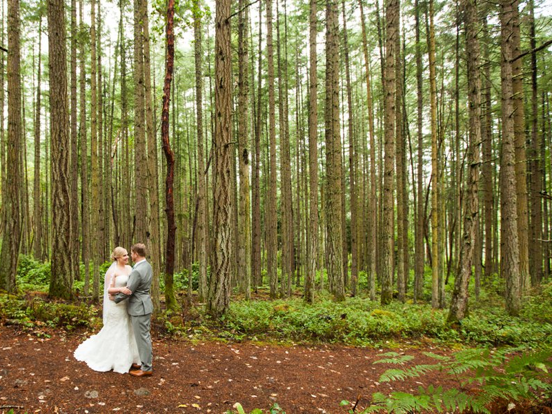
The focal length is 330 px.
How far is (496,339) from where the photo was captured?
7.07 meters

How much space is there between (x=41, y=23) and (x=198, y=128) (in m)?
8.82

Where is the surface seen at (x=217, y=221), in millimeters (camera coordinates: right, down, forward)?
(-1291, 324, 7132)

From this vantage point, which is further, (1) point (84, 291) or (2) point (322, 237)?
(2) point (322, 237)

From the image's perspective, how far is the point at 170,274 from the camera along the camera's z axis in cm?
759

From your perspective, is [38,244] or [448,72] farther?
[38,244]

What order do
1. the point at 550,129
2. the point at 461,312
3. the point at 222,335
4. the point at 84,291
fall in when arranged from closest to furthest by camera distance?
the point at 222,335 → the point at 461,312 → the point at 84,291 → the point at 550,129

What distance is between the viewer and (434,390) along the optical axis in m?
3.06

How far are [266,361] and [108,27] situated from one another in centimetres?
1603

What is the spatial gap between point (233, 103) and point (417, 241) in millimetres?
10661

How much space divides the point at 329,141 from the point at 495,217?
36.4 feet

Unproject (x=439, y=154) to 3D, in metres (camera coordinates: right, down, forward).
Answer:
(7.90, -2.51, 15.64)

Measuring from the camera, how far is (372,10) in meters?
14.6

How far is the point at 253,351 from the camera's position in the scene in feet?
19.6

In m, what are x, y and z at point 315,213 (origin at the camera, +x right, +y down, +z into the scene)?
(1.30, 0.21, 10.67)

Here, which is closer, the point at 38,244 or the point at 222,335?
the point at 222,335

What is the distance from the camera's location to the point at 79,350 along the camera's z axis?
468 centimetres

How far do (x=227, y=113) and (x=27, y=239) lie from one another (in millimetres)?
21140

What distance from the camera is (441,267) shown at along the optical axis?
11210 mm

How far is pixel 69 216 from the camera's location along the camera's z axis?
7.47 metres

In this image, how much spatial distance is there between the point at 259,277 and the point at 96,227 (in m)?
9.28

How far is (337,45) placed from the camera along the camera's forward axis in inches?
435

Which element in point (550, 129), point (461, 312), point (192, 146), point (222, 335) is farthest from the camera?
point (192, 146)
